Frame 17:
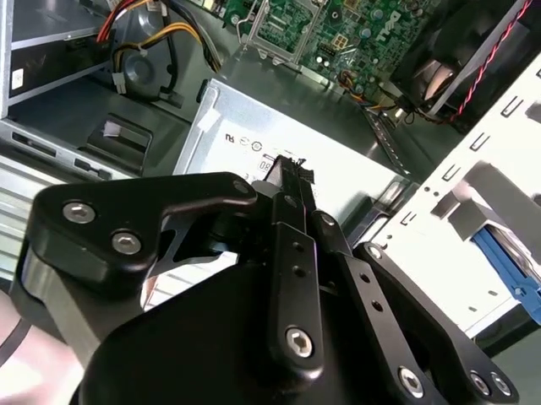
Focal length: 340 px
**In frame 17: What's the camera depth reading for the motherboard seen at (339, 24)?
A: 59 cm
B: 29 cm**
B

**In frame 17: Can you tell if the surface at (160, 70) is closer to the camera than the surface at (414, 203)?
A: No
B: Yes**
A

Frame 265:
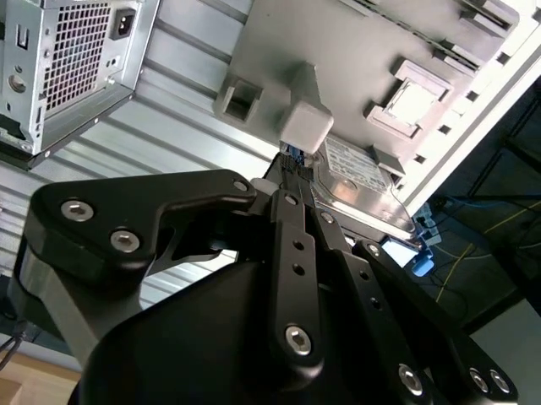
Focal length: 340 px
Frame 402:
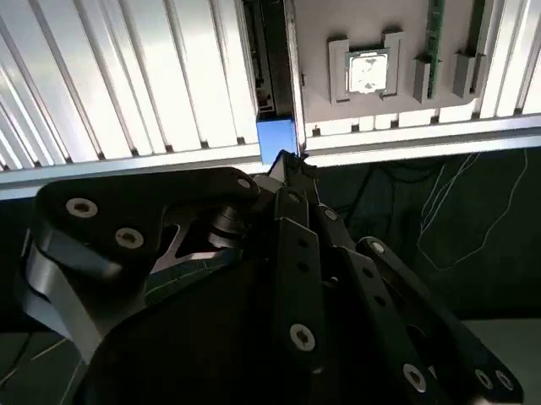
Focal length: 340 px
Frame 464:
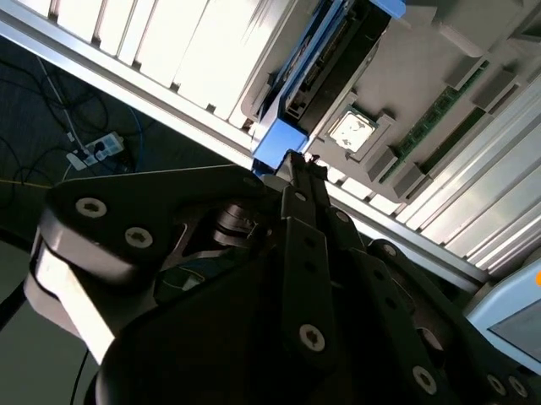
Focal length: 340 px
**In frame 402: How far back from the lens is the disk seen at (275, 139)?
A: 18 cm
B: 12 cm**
A

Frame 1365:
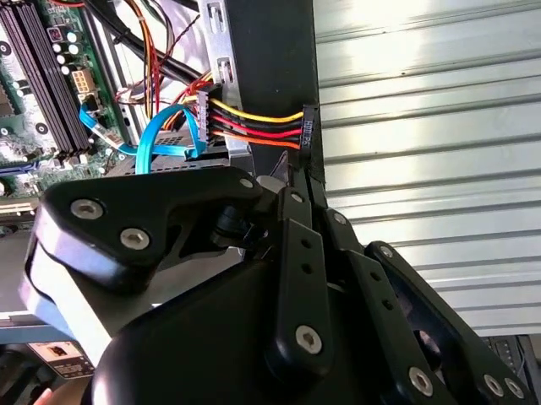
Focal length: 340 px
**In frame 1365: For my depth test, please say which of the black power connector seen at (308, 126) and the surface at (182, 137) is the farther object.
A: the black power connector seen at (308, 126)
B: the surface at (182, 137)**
B

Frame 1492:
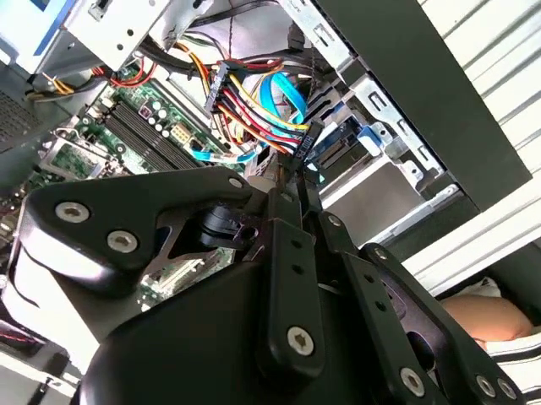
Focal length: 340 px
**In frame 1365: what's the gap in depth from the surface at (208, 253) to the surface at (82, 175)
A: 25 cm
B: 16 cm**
A

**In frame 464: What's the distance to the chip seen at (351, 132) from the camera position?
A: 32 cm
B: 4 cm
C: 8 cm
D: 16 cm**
A

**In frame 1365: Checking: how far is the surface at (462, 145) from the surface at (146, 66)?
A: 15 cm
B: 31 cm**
B

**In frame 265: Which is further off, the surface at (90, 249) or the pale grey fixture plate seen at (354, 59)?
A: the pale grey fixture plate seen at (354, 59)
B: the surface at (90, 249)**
A

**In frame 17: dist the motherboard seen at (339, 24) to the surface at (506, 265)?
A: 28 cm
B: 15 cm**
A

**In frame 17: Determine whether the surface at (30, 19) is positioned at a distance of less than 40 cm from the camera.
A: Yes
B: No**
A

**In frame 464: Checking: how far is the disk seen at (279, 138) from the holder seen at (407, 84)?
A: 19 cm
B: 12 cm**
A

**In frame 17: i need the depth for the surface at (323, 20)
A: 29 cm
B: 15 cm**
A

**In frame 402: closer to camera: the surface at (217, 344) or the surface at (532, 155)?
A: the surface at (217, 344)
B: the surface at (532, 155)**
A

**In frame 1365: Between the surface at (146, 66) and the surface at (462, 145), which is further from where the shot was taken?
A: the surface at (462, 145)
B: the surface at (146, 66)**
A

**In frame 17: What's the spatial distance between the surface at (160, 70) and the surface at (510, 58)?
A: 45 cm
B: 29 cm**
B

